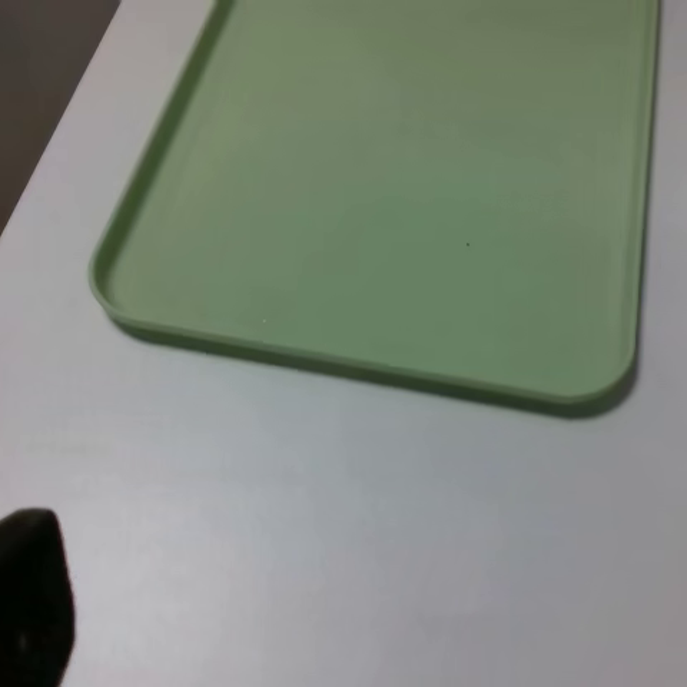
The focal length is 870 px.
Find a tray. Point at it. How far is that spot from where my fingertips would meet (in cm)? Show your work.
Where the fingertips would meet: at (420, 560), depth: about 12.4 cm
Tray: at (404, 199), depth: about 44.1 cm
Ahead = object depth - fingertip depth = 44.1 - 12.4 = 31.7 cm
Right of the fingertips: about 0.1 cm
Down from the fingertips: about -10.6 cm
Total distance = sqrt(ahead^2 + right^2 + down^2) = sqrt(31.7^2 + 0.1^2 + (-10.6)^2) = 33.4 cm
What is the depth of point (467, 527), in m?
0.349
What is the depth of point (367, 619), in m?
0.329
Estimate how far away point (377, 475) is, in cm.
36.0
